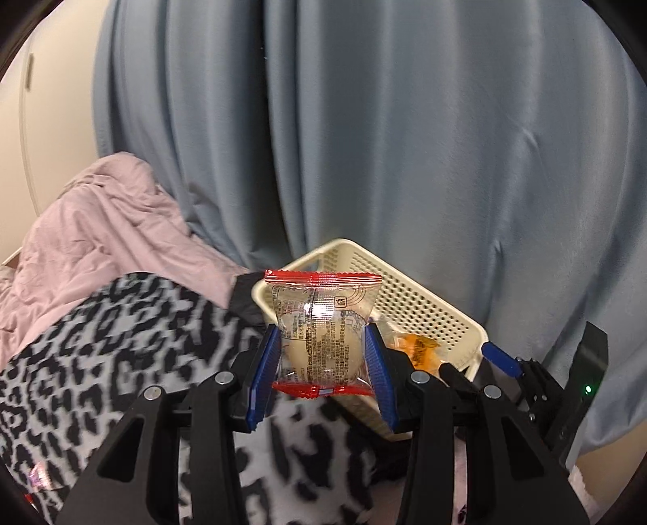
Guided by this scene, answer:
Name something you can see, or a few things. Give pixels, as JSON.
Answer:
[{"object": "clear snack packet", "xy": [324, 335]}]

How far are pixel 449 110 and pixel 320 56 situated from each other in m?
0.160

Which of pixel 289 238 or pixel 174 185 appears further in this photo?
pixel 174 185

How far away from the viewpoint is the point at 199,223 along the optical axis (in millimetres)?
607

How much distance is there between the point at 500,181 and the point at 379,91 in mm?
196

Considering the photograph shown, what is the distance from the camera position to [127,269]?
48.3 cm

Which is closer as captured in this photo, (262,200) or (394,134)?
(394,134)

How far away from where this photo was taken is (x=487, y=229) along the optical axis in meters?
0.271

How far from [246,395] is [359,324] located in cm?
6.3

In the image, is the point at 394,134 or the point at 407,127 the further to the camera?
the point at 394,134

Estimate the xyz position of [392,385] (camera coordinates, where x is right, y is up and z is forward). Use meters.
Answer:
(0.023, -0.039, 0.074)

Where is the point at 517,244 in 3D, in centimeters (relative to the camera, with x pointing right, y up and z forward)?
(25.5, 2.9, 25.0)

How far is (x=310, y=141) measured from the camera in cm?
29.4

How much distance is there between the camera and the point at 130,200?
61.2 cm

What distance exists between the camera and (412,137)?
10.32 inches

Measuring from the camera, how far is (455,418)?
0.197 feet

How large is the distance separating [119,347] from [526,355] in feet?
1.554

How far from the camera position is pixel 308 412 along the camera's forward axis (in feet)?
0.605
